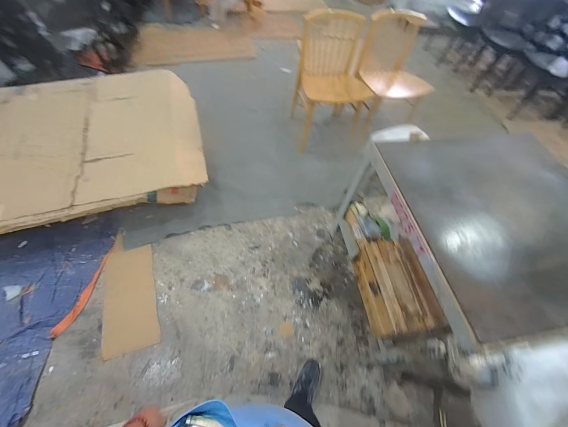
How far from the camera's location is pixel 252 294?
136.9 cm

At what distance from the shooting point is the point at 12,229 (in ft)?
3.905

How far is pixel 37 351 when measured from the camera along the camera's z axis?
1.123 metres

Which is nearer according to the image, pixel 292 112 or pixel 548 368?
pixel 548 368

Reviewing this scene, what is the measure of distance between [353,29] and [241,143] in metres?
1.089

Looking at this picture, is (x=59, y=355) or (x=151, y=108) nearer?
(x=59, y=355)

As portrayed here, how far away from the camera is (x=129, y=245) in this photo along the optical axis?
1.463 metres

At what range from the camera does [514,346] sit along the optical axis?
0.647m

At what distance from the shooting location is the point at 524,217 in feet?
2.978

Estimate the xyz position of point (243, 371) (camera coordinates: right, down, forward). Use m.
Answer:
(-0.192, 0.751, 1.168)

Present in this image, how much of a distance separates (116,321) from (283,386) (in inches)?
37.68

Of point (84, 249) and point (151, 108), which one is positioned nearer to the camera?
point (84, 249)

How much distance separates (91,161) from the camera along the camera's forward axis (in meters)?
1.405

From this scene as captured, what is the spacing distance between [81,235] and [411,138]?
1.866 m

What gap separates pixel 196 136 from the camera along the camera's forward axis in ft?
5.508

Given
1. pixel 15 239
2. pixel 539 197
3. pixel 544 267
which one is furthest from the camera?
pixel 15 239

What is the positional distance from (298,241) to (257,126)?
930 mm

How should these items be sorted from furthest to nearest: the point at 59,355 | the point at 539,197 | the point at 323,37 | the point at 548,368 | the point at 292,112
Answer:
the point at 292,112
the point at 323,37
the point at 59,355
the point at 539,197
the point at 548,368

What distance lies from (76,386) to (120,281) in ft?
1.585

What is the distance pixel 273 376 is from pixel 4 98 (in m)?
2.369

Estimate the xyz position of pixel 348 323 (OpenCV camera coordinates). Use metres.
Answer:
(0.345, 0.586, 1.319)

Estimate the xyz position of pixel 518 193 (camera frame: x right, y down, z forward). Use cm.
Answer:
(92.0, -7.9, 96.4)

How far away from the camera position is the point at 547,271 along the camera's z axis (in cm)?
75.5
